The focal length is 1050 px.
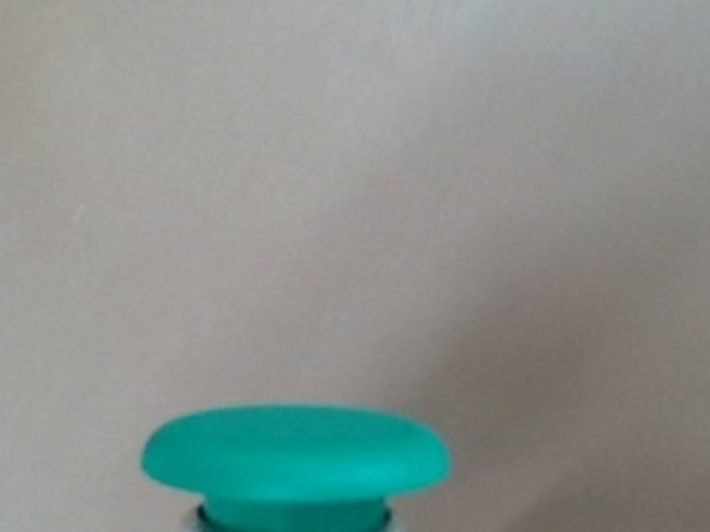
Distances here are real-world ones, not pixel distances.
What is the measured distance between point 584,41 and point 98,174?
0.181 metres

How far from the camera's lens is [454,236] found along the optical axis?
15.15 inches

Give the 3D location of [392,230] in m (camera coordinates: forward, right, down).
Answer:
(0.387, 0.014, -0.012)

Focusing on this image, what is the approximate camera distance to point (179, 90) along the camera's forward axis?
388 millimetres

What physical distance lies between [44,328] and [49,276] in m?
0.021

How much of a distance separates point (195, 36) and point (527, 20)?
116 mm

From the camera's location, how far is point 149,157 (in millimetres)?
395

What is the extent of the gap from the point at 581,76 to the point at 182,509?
22.8cm

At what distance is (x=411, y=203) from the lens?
0.385 metres

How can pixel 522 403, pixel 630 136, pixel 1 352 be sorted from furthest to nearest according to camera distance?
pixel 1 352, pixel 522 403, pixel 630 136

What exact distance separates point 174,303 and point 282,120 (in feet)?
0.268

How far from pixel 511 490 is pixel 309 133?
0.511 feet

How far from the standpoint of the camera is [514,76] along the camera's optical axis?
0.371 m

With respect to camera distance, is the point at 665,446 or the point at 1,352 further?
the point at 1,352

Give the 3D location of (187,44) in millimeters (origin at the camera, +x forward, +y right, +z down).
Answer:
(385, -59, -77)

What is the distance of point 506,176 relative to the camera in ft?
1.241

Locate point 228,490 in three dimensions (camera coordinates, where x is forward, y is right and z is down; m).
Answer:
(0.131, -0.016, 0.029)

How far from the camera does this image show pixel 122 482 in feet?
1.388

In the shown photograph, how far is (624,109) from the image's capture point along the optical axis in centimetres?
36.8

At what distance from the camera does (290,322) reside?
1.313 feet

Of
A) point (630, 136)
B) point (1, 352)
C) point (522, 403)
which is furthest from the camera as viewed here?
point (1, 352)

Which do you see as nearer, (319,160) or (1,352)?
(319,160)

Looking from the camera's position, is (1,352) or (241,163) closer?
(241,163)
